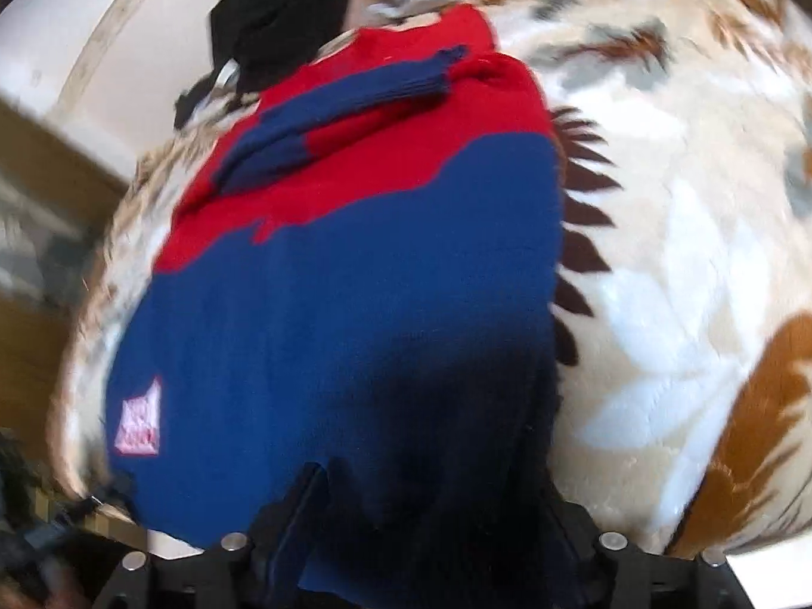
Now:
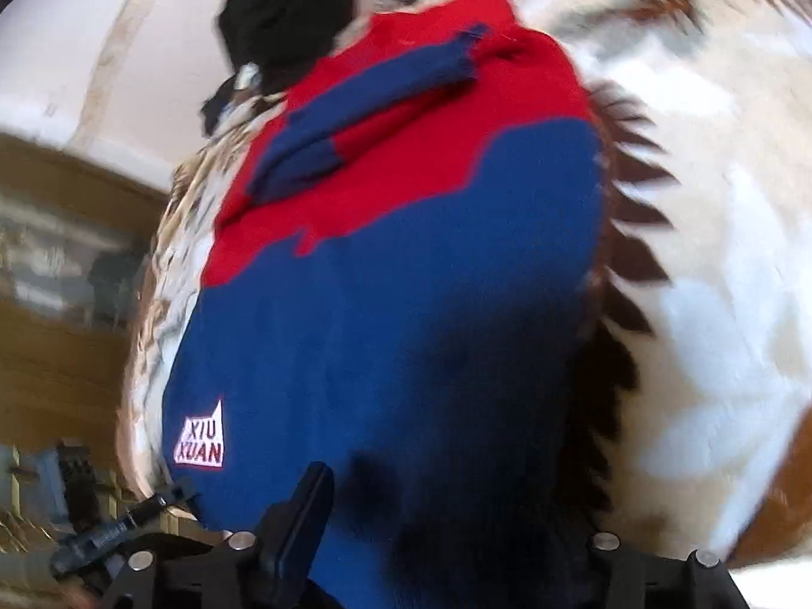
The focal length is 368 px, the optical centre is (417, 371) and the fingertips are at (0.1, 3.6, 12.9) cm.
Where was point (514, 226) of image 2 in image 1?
[473, 220]
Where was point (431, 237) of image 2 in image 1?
[393, 226]
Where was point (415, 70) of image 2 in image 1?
[391, 81]
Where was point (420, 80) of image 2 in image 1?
[395, 89]
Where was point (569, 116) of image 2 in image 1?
[533, 132]
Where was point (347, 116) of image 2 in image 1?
[321, 117]
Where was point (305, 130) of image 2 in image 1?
[276, 127]
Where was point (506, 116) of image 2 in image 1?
[475, 128]
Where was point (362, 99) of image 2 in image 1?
[341, 100]
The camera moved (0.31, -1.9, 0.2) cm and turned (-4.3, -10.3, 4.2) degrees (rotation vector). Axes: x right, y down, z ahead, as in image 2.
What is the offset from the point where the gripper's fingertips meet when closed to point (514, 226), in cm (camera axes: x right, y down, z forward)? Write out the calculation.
In image 1: (473, 220)
Lens distortion: small
Corrected for the turn = (473, 220) rotated by (4.3, 10.3, -4.2) degrees = (533, 173)
Disparity in y = 173 - 226 = -53 px
Pixels from centre = 173 - 371 = -198 px
Depth = (focal length × move down - pixels from centre × move ahead) / disparity = (368 × (-1.9) - (-198) × 0.2) / (-53) = (-699.2 - (-39.6)) / (-53) = -659.6 / (-53) = 12.4 cm
Right of the camera ≈ 3.5 cm
Down from the camera ≈ -5.3 cm
From the fingertips = (right, down, depth) - fingertips = (3.5, -5.3, 12.4) - (0.1, 3.6, 12.9) = (3.4, -8.9, -0.5) cm
Between the fingers? no
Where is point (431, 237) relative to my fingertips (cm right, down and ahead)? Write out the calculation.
In image 1: (393, 226)
Lens distortion: small
Corrected for the turn = (393, 226) rotated by (4.3, 10.3, -4.2) degrees = (448, 193)
Disparity in y = 193 - 237 = -44 px
Pixels from centre = 193 - 371 = -178 px
Depth = (focal length × move down - pixels from centre × move ahead) / disparity = (368 × (-1.9) - (-178) × 0.2) / (-44) = (-699.2 - (-35.6)) / (-44) = -663.6 / (-44) = 15.1 cm
Right of the camera ≈ 0.6 cm
Down from the camera ≈ -5.8 cm
From the fingertips = (right, down, depth) - fingertips = (0.6, -5.8, 15.1) - (0.1, 3.6, 12.9) = (0.5, -9.4, 2.2) cm
Between the fingers? no
